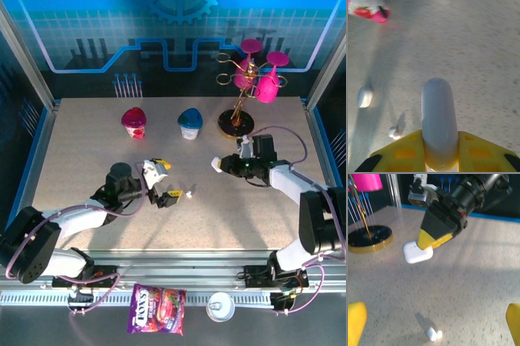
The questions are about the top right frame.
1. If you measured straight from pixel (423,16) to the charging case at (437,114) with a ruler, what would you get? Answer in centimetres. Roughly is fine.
24 centimetres.
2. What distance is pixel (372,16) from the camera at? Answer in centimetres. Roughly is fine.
35 centimetres.
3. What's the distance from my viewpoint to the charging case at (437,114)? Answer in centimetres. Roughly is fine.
8 centimetres.
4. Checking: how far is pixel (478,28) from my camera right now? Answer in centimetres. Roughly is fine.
18 centimetres.
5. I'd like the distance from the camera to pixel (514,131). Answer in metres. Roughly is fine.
0.14 metres.
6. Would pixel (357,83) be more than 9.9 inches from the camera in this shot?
Yes.
